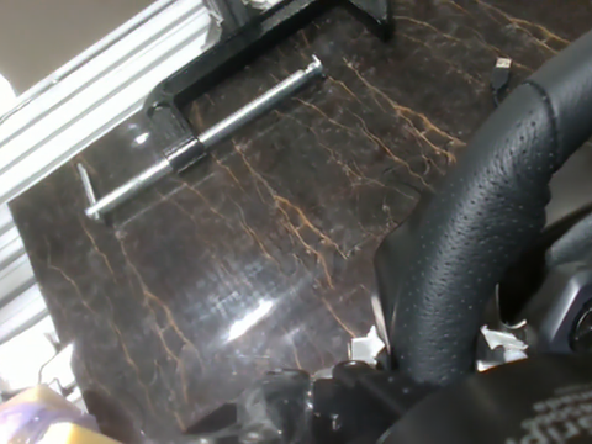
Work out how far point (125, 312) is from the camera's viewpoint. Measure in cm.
about 51.8 centimeters
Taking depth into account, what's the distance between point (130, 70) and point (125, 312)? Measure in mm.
about 329 millimeters
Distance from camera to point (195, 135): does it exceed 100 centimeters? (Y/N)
N
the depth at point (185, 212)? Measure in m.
about 0.556 meters
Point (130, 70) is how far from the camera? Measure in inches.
about 27.7 inches
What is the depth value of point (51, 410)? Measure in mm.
about 404 millimeters
